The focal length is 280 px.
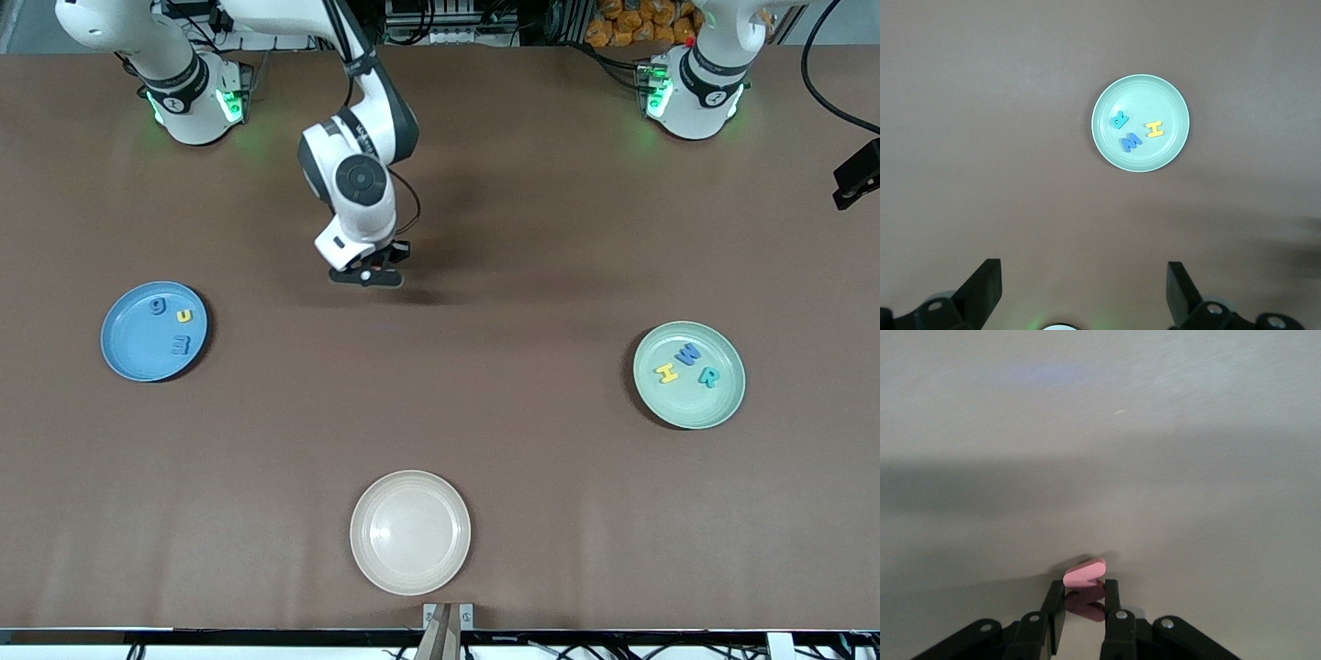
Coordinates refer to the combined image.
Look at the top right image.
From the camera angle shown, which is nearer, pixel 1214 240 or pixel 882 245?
pixel 1214 240

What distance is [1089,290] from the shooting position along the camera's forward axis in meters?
0.679

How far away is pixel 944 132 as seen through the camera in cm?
63.4

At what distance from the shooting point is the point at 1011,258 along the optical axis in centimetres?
67.7

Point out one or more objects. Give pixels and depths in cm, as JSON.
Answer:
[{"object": "mint plate", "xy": [1158, 93], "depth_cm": 58.1}]

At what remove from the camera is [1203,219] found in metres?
0.630

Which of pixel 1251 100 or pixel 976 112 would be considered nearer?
pixel 1251 100

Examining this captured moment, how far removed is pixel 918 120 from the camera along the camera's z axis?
0.633 meters

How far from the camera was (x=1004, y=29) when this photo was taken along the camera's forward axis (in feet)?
1.931

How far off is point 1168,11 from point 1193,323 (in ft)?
1.972

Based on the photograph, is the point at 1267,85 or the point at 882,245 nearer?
the point at 1267,85

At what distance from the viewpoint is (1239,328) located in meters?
0.099

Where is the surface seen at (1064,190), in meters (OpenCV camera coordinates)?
(-0.082, 0.058, 0.640)

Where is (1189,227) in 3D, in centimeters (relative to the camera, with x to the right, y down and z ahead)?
(20.3, 14.2, 63.6)

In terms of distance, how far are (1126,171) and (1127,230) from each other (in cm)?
13.8

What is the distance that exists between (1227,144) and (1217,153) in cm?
2.7

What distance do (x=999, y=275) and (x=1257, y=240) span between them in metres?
0.646

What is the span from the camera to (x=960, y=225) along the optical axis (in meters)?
0.670
